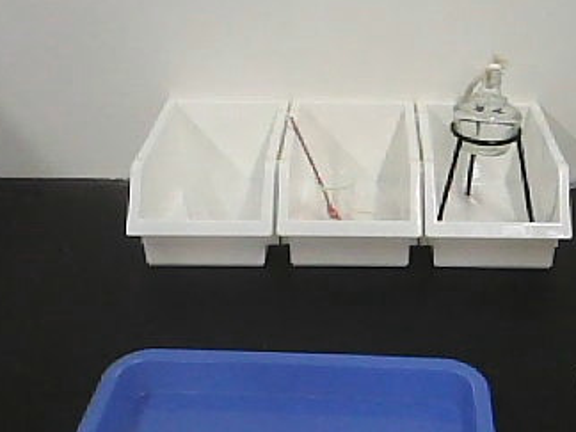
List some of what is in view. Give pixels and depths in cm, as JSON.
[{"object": "glass flask on tripod", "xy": [488, 121], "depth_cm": 100.5}, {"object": "red glass thermometer", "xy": [329, 205], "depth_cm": 104.6}]
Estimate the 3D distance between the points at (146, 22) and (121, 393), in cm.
48.8
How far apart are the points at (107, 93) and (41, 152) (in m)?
0.129
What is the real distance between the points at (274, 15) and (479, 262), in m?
0.386
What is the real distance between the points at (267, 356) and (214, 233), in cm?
19.2
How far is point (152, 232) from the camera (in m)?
0.924
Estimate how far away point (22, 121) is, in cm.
112.9
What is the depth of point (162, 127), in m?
1.081
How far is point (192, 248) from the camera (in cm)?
94.6
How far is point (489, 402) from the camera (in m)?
0.729
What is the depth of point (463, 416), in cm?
74.9
